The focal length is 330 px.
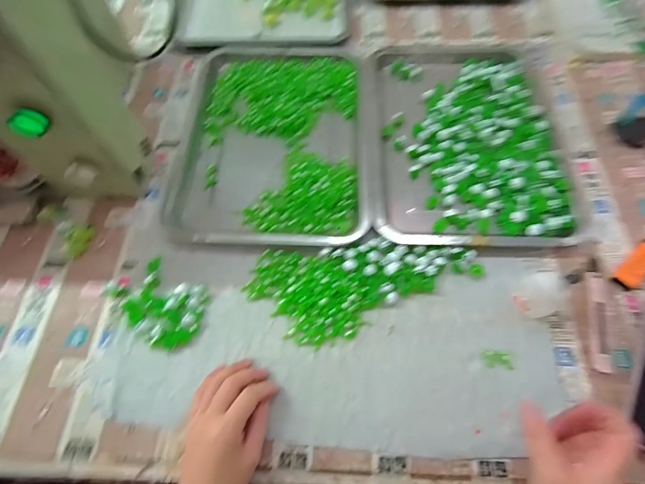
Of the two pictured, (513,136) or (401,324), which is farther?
(513,136)

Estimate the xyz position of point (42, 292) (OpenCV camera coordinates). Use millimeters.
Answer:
(-332, 60, 396)

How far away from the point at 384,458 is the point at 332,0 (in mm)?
721

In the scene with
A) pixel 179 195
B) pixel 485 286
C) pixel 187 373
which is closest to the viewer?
pixel 187 373

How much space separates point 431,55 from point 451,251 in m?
0.36

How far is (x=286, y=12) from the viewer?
612 mm

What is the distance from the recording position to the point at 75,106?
32.6 cm

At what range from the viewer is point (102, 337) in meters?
0.38

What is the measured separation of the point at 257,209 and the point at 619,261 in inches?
17.63

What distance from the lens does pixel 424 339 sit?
0.37 metres

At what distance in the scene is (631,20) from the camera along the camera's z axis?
1.886 feet

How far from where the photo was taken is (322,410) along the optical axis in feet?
1.12

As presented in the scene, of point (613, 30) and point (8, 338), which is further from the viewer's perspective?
point (613, 30)

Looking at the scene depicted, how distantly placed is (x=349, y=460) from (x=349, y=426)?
0.095ft

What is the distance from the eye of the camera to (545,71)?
532 mm

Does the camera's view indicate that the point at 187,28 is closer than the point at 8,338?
No

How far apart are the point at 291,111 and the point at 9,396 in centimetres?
47.3

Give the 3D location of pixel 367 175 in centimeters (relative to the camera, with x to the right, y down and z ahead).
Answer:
(6.0, -8.8, 44.4)

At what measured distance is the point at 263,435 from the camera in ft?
1.04

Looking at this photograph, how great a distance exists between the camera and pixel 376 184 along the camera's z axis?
1.447 feet

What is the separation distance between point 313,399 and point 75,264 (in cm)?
32.9

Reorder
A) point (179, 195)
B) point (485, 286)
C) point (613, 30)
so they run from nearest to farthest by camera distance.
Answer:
1. point (485, 286)
2. point (179, 195)
3. point (613, 30)

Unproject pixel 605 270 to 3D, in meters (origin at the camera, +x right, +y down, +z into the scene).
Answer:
(0.341, 0.035, 0.402)
